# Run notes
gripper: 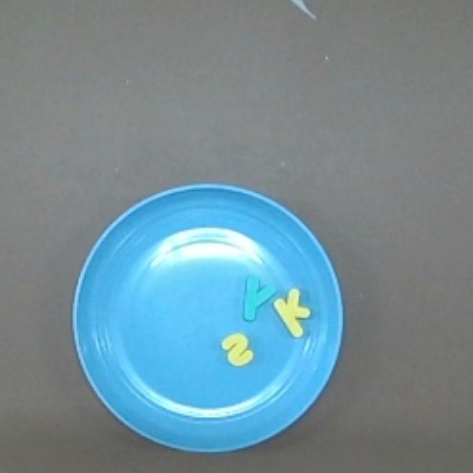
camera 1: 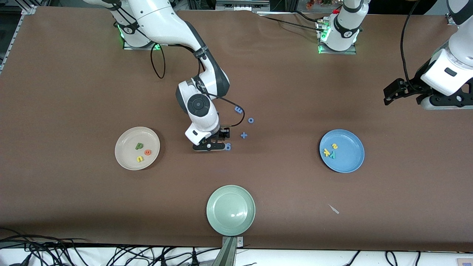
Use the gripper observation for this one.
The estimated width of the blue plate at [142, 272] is 20 cm.
